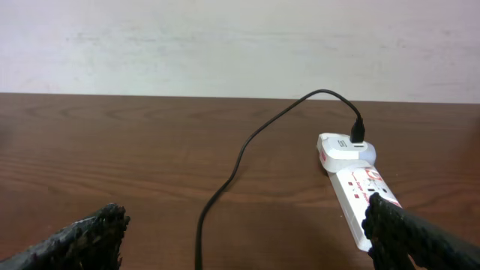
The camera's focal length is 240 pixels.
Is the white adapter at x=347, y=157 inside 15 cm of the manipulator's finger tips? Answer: No
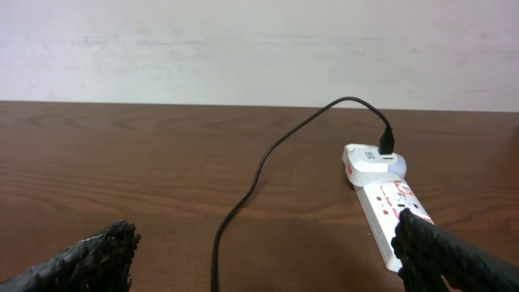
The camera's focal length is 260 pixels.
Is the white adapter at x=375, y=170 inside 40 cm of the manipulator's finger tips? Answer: Yes
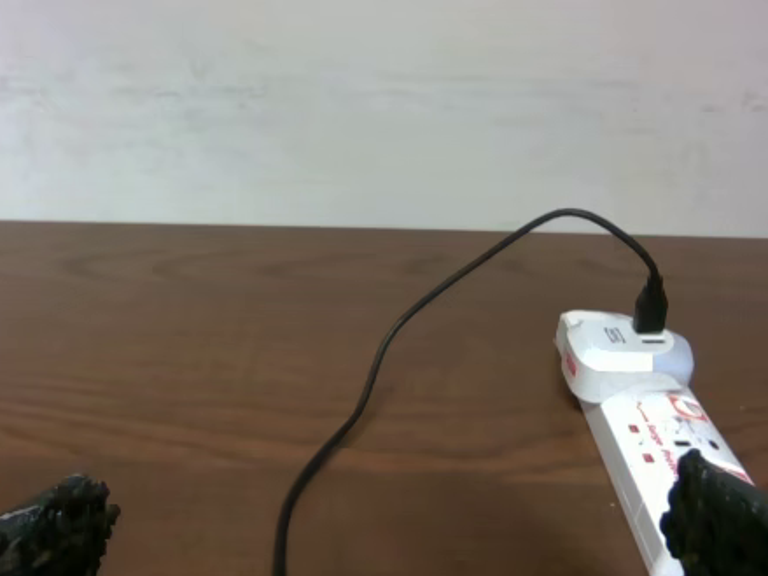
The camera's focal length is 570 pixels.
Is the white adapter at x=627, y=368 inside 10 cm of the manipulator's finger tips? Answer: No
